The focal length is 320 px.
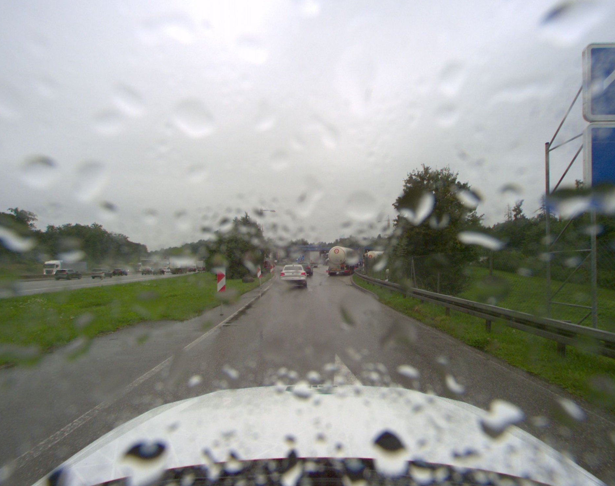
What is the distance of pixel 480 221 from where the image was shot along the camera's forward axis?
80.5 feet

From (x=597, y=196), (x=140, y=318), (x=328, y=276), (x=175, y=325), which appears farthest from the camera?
(x=328, y=276)

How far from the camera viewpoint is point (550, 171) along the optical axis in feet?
18.5

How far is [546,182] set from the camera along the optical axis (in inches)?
223

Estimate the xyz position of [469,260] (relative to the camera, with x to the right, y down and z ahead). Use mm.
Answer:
(12547, 1408, 24576)

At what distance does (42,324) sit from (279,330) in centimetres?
638

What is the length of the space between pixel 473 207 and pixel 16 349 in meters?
25.7

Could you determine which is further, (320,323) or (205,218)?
(205,218)

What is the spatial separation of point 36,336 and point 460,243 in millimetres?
22642

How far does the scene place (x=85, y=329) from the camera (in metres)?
7.07

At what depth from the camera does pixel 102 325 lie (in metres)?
7.47

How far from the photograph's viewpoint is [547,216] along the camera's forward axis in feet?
18.5

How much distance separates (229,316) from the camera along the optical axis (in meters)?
9.58

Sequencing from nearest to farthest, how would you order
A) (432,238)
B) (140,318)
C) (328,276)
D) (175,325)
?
(140,318), (175,325), (432,238), (328,276)

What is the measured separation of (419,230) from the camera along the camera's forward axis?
23.3 meters

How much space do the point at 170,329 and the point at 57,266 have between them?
87.8 m

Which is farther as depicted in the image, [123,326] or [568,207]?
[123,326]

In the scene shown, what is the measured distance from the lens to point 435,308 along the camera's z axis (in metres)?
9.61

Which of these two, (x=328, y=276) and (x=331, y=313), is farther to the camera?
(x=328, y=276)

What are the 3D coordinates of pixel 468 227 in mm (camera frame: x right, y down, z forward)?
(12052, -1065, 23836)

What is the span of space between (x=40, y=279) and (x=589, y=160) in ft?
194

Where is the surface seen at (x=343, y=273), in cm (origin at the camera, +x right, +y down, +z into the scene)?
(394, 338, 3494)

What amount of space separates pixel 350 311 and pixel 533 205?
19.8ft
